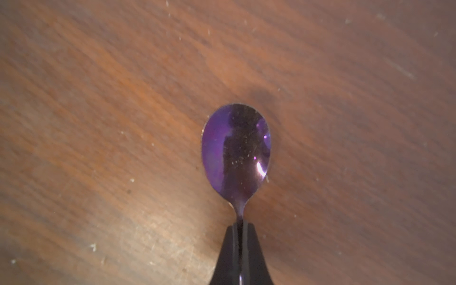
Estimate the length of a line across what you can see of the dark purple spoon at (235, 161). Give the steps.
Actual size: about 3.8 cm
Edges: (202, 161), (268, 161)
Apparent size = 268 - 202 = 66 px
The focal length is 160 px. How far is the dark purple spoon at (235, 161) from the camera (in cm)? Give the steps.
Depth = focal length * actual size / apparent size = 160 * 3.8 / 66 = 9.2 cm
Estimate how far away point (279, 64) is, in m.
0.099
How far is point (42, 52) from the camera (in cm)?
10.6
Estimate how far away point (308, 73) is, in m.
0.099
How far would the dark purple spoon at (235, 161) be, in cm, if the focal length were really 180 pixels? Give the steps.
Depth = focal length * actual size / apparent size = 180 * 3.8 / 66 = 10.4 cm
